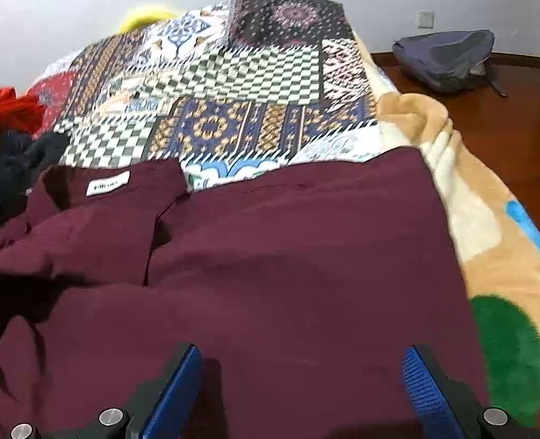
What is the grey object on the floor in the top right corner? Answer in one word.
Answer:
Backpack
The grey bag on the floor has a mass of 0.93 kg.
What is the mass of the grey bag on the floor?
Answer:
0.93 kg
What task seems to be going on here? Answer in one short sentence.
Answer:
A maroon garment is being folded or laid out on a bed.
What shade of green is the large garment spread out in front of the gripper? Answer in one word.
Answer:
Maroon
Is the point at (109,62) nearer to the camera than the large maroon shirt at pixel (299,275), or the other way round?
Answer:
That would be the large maroon shirt at pixel (299,275).
